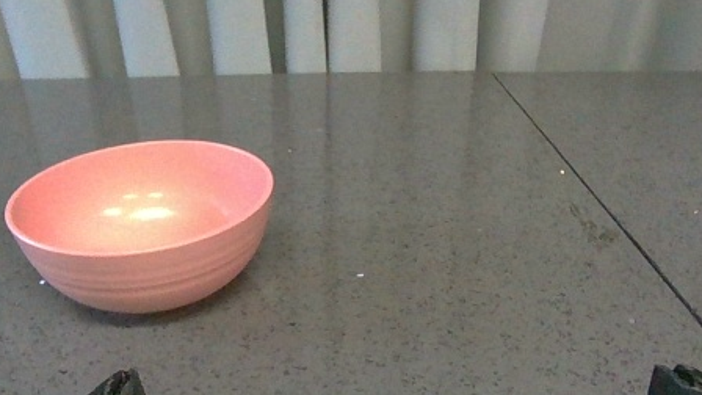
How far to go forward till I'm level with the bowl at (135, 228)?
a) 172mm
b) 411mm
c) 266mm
c)
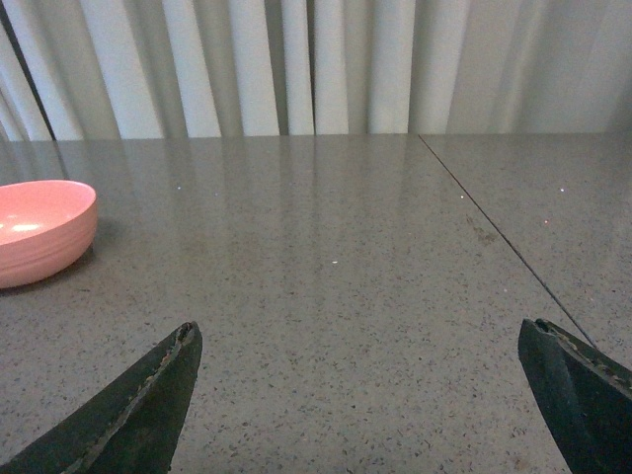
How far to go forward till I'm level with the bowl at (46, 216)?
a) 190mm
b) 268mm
b)
